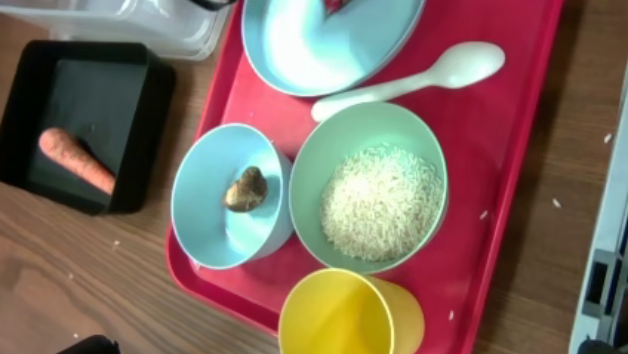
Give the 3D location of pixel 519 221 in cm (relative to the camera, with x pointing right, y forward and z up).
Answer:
(13.7, 31.1, -3.0)

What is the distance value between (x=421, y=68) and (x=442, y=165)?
0.097 metres

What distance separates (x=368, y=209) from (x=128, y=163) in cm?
26.6

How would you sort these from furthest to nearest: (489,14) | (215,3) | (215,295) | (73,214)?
(73,214)
(215,295)
(215,3)
(489,14)

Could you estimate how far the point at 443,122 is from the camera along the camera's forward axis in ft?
1.151

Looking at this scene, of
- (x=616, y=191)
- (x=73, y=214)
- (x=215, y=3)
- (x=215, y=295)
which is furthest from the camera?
(x=73, y=214)

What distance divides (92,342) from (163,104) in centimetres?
45.4

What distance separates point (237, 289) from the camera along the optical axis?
1.402ft

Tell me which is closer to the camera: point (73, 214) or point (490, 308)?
point (490, 308)

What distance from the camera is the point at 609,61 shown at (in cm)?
29.9

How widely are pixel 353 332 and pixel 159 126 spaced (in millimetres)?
306

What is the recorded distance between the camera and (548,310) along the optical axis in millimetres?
291

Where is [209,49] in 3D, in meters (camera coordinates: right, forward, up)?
(-0.106, 0.504, 0.131)

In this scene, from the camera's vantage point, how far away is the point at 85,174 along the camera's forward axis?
550mm

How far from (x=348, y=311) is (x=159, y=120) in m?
0.300

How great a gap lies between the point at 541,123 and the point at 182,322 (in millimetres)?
355

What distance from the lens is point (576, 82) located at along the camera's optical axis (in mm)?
308

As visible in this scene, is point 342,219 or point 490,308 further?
point 342,219

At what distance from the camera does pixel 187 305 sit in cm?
45.7

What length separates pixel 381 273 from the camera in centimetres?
35.0

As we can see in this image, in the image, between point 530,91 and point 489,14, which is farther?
point 489,14

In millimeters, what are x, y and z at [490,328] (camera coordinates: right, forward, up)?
(117, 307, -100)

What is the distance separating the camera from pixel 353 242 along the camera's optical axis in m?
0.352
